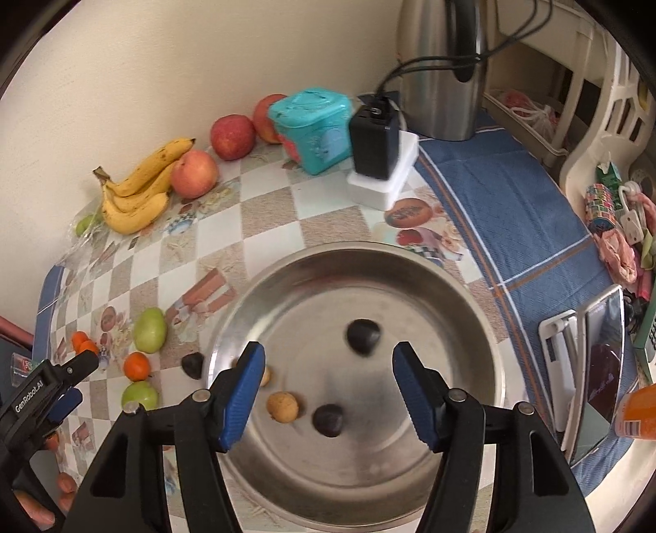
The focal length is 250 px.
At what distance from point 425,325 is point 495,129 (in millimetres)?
348

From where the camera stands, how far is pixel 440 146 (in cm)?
27.5

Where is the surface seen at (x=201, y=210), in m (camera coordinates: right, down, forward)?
(-0.171, -0.098, 0.303)

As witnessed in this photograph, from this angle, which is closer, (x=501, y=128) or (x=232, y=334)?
(x=232, y=334)

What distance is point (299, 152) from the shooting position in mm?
255

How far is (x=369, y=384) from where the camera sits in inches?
7.30

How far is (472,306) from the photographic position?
0.531 ft

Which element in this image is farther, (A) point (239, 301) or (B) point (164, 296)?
(B) point (164, 296)

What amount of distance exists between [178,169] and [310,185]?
18.7 centimetres

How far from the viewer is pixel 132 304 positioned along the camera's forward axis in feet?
0.877

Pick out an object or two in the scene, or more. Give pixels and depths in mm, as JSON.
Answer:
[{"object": "metal bowl", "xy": [471, 328], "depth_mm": 163}]

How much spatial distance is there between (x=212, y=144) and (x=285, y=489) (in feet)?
1.395

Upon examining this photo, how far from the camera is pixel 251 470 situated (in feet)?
0.495

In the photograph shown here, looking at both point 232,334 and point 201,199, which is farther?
point 201,199

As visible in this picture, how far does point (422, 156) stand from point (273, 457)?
36.1cm

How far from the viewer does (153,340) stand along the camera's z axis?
0.212 metres

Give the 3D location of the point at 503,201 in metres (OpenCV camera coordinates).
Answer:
(0.202, -0.093, 0.226)

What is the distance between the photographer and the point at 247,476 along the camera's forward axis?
0.471ft
